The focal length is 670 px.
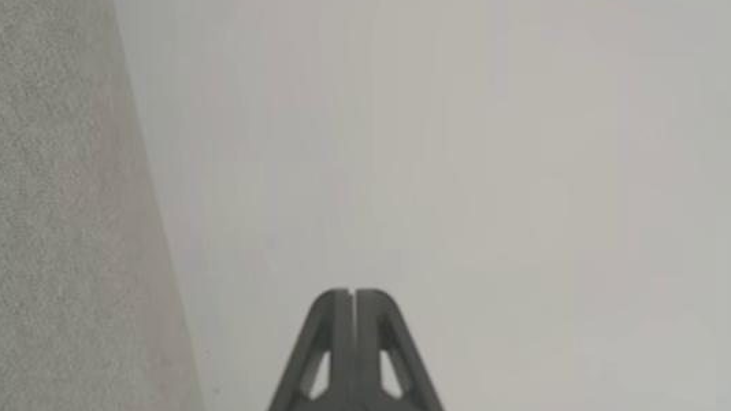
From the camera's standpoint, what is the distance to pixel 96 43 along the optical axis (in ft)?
1.101

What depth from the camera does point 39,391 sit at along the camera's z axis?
0.267 m

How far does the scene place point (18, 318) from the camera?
25.3 cm

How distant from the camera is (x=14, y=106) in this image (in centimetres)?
25.3

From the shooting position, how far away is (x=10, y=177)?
0.250 meters

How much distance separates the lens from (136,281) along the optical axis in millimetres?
383

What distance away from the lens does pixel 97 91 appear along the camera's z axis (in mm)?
335
